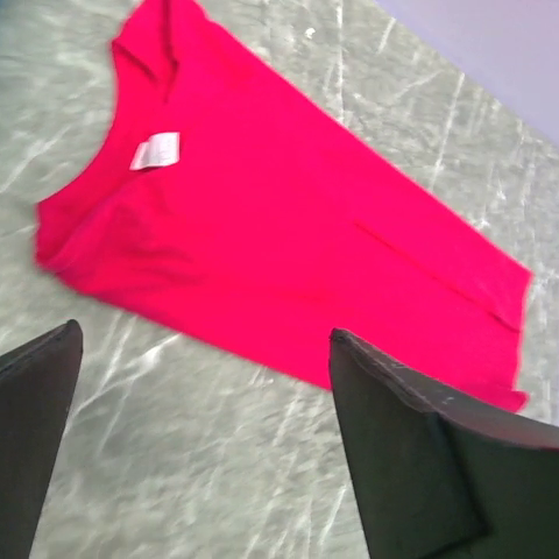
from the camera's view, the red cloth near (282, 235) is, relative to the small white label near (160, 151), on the right.
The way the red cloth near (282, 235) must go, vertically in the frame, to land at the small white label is up.
